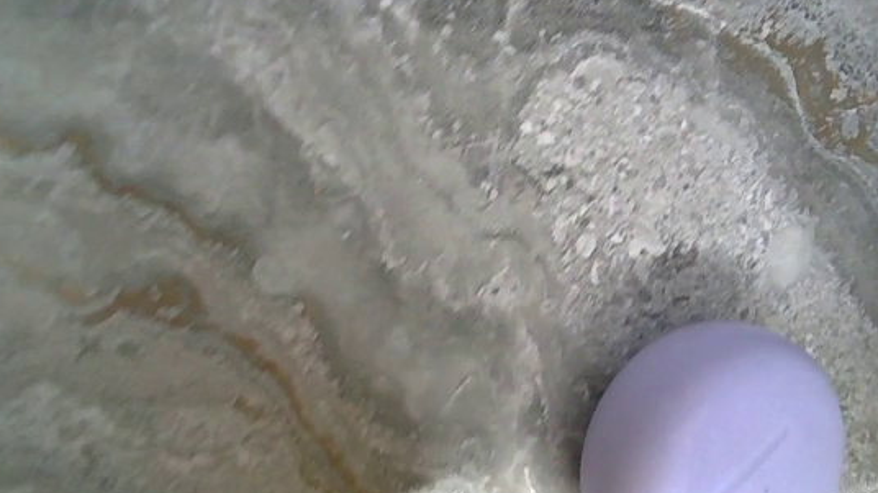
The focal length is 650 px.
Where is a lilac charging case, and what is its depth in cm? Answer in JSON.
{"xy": [716, 444], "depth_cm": 9.8}
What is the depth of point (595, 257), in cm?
10.9
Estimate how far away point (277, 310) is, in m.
0.090
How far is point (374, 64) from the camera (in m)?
0.090
